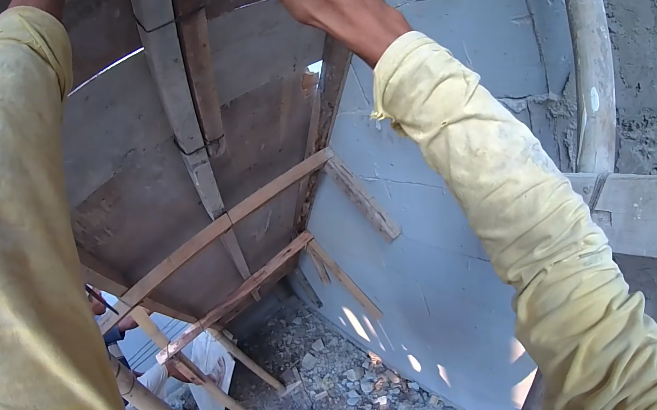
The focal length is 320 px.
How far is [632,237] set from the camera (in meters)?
0.186

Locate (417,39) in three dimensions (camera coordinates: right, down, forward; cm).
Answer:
(6.1, -11.6, 19.6)

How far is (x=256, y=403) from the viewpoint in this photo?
209.4cm

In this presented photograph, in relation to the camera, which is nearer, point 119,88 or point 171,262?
point 119,88

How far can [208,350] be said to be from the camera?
7.130 ft

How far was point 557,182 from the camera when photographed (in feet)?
0.577

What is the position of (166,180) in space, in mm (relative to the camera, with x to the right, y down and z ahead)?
(-356, -50, 633)

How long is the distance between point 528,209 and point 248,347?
9.646 feet

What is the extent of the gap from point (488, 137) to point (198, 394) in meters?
2.860

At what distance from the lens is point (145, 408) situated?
1.955ft

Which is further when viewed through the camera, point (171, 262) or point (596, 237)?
point (171, 262)

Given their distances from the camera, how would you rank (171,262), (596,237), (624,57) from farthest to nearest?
(171,262) → (624,57) → (596,237)

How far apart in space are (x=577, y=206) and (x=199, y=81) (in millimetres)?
475

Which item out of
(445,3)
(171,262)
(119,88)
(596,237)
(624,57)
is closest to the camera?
(596,237)

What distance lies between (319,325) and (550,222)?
2656 mm

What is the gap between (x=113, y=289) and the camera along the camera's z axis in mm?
616

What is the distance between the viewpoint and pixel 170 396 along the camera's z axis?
2306 millimetres

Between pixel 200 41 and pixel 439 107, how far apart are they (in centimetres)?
33.6

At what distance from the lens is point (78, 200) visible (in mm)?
440

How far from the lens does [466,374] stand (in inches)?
46.93

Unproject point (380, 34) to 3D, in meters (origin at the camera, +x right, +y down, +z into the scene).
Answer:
(0.035, -0.120, 0.199)

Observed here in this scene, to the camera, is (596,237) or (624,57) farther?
(624,57)

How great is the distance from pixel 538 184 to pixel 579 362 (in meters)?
0.121
